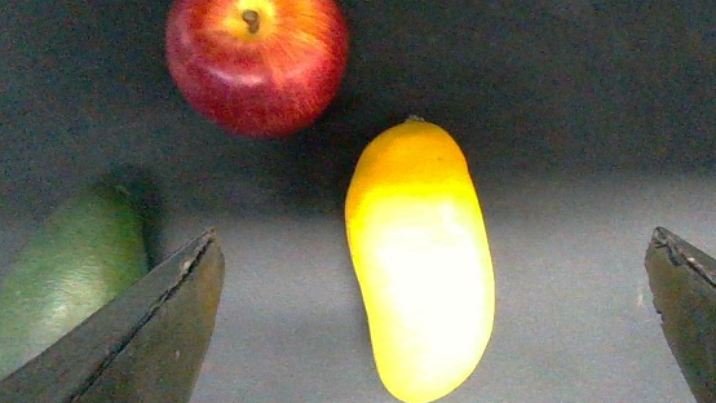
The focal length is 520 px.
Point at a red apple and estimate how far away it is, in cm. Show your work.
Position in the image: (255, 44)
Endpoints: (166, 47), (348, 47)
Apparent size = 348 - 166 = 182 px
Real size ≈ 7.9 cm
Depth = focal length · real size / apparent size = 520 · 7.9 / 182 = 22.6 cm
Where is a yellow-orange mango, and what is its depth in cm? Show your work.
Position in the image: (423, 264)
Endpoints: (391, 128), (452, 391)
Apparent size = √((452 - 391)² + (391 - 128)²) = 270 px
Real size ≈ 11.0 cm
Depth = focal length · real size / apparent size = 520 · 11.0 / 270 = 21.2 cm
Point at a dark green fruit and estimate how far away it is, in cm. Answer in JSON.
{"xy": [61, 275], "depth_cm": 19.5}
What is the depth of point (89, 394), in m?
0.061
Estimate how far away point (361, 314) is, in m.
0.240
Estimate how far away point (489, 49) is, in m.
0.277
